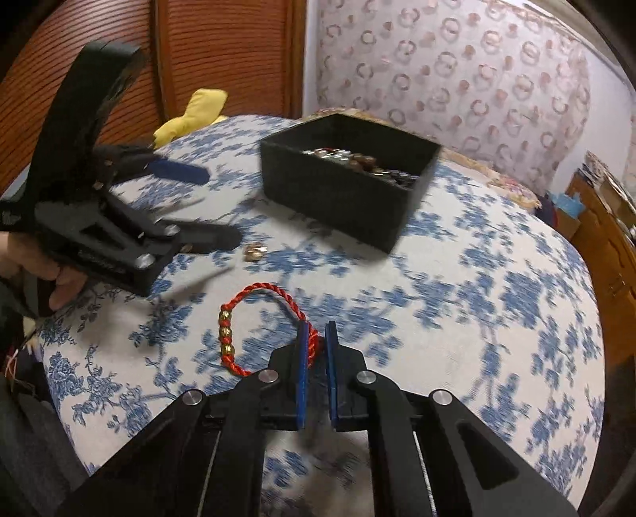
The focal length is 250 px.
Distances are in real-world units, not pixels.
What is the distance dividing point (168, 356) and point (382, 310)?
0.440ft

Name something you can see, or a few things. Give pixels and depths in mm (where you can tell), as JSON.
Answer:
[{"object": "red cord bracelet", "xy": [254, 326]}, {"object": "blue floral cloth", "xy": [497, 302], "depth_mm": 151}]

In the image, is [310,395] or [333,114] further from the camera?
[333,114]

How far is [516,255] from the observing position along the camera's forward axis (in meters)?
0.186

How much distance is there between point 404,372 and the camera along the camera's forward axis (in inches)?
4.76

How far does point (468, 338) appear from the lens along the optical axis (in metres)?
0.133

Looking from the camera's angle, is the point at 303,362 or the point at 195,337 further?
the point at 195,337

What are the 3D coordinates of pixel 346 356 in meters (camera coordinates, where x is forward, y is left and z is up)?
(0.093, -0.012, -0.035)

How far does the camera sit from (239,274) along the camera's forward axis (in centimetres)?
16.0

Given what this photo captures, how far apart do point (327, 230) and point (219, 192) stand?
12.0cm

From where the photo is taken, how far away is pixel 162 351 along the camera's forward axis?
0.394 feet

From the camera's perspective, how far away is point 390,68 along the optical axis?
140.1 centimetres

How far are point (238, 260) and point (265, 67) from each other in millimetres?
1197

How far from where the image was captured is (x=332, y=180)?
0.525 feet

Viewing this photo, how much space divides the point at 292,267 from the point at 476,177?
3.761ft

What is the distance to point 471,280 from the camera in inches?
6.47

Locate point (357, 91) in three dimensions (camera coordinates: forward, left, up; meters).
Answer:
(1.678, -0.351, 1.508)

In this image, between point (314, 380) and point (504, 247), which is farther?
point (504, 247)
